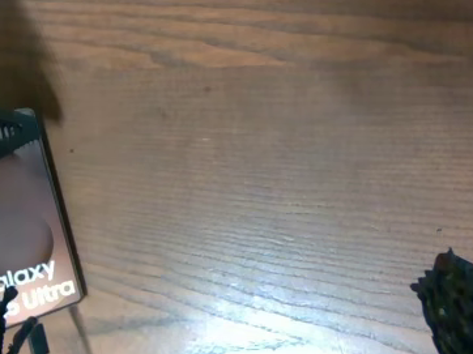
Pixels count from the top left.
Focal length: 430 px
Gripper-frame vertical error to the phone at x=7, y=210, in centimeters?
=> down by 10.7 centimeters
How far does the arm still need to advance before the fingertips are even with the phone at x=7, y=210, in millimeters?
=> 207 millimeters
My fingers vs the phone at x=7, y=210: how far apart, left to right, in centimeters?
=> left by 15.0 centimeters
